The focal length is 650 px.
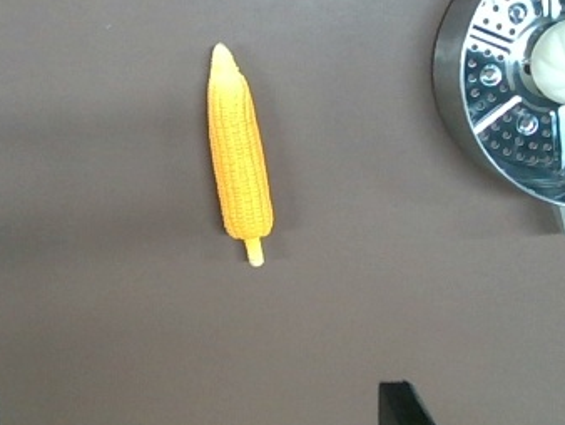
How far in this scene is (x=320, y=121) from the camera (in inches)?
24.30

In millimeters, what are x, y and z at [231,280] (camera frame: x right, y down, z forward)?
(-52, 67, 655)

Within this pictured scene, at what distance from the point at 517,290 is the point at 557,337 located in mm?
68

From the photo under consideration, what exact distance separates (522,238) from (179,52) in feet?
1.25

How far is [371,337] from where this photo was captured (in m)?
0.68

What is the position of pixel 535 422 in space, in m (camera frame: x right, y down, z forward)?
(0.264, 0.219, 0.718)

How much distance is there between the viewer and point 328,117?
0.62m

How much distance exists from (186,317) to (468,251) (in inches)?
11.41

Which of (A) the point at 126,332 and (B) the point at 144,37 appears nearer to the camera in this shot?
(B) the point at 144,37

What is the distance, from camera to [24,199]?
2.027ft

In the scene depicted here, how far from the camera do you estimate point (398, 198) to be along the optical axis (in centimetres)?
64.2

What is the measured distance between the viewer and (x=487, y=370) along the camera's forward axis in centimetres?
69.8

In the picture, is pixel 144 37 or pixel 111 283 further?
pixel 111 283

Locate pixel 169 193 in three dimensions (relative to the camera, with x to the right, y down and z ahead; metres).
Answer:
(-0.110, -0.019, 0.626)

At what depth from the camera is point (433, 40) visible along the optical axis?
0.60 metres

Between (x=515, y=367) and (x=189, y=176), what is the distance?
1.277 ft

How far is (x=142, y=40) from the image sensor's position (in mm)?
585

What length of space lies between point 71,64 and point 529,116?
1.422 feet

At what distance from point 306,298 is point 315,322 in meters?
0.03

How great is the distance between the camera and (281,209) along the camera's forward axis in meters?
0.64
